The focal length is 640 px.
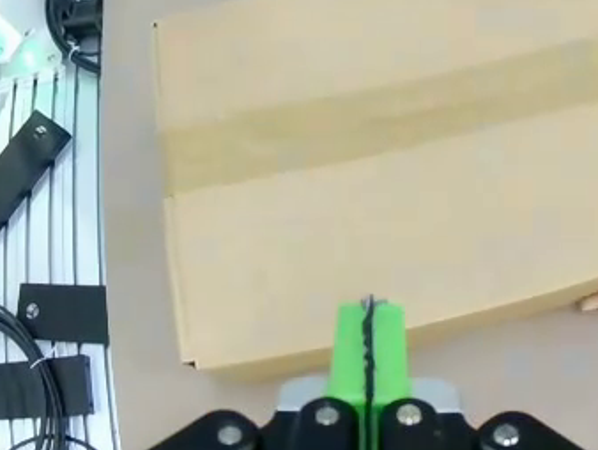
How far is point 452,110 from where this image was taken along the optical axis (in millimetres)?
382

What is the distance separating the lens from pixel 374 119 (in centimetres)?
38.6

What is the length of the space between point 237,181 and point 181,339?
100 mm

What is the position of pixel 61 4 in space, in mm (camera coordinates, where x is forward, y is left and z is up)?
(728, 306, 272)

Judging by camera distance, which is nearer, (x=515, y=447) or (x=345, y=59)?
(x=515, y=447)

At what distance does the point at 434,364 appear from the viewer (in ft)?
1.420

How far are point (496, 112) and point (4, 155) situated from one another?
563 mm

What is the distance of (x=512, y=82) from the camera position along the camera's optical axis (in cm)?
38.3

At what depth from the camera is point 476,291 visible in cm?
34.5

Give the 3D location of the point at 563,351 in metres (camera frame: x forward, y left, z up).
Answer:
(0.423, -0.189, -0.095)

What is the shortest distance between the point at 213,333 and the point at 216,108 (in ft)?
0.474

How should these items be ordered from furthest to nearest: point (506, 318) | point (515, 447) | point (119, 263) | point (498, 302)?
point (119, 263)
point (506, 318)
point (498, 302)
point (515, 447)

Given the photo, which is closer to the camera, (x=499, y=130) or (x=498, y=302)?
(x=498, y=302)

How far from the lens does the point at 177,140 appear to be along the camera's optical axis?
0.396m

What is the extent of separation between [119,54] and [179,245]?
0.865ft

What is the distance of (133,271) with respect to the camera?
48.2 cm

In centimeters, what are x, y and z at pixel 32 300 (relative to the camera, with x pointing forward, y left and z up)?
(62.6, 28.1, -8.3)

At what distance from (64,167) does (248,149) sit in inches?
15.37

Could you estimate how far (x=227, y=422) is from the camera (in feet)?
0.362

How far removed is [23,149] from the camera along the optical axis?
686mm

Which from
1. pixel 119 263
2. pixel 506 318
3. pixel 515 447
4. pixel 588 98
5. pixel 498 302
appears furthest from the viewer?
pixel 119 263

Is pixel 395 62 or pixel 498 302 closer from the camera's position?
pixel 498 302

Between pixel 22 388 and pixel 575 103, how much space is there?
0.570 m
